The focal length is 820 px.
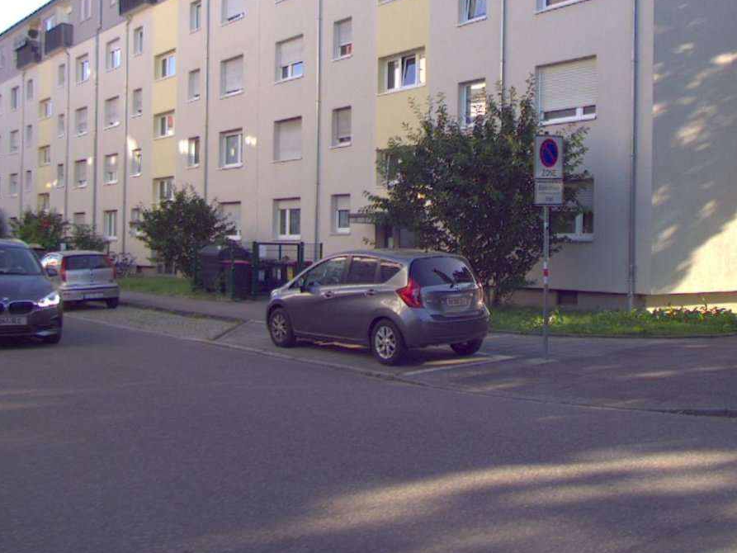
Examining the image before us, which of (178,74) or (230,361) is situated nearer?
(230,361)

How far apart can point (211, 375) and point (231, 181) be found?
22.7m

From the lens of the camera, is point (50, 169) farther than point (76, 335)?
Yes

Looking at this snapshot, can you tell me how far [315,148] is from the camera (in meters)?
27.3

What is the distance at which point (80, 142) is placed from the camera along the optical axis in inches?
1715

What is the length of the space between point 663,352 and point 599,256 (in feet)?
23.4

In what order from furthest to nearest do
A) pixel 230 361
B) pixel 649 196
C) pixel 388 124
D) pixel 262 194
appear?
1. pixel 262 194
2. pixel 388 124
3. pixel 649 196
4. pixel 230 361

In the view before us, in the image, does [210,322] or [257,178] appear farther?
[257,178]

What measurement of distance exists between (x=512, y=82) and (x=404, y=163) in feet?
17.7

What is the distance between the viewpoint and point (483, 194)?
16530mm

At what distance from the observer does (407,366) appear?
10767mm

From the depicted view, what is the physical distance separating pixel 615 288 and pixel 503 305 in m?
2.61

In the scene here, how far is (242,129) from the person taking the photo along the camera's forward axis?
3093 centimetres

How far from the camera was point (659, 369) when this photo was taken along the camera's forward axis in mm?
10523

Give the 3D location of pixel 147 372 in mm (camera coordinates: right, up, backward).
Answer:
(-2644, -1101, -9806)

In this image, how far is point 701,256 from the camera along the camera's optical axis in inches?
754

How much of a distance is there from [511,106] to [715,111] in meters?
4.81

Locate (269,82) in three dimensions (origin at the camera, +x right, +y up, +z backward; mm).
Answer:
(-3611, 6751, -29416)

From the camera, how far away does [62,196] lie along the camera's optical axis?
45734 mm

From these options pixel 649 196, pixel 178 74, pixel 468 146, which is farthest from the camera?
pixel 178 74

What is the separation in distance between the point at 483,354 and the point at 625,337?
3170 millimetres

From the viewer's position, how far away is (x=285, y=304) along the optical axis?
13.0 metres

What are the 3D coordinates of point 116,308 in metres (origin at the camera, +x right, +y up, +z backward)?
(-6.48, -0.78, -21.01)
